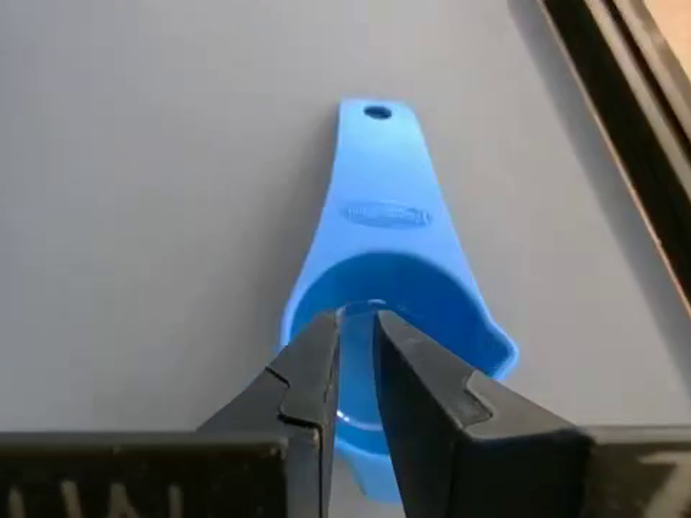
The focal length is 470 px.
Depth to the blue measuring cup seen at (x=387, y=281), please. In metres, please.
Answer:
0.124 metres
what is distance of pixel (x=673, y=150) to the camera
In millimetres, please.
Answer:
169 millimetres
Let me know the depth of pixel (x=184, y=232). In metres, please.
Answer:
0.147 metres
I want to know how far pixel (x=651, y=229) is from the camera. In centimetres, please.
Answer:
17.1 centimetres
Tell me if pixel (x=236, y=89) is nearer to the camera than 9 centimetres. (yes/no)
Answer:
No
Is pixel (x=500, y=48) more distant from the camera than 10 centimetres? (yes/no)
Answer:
Yes
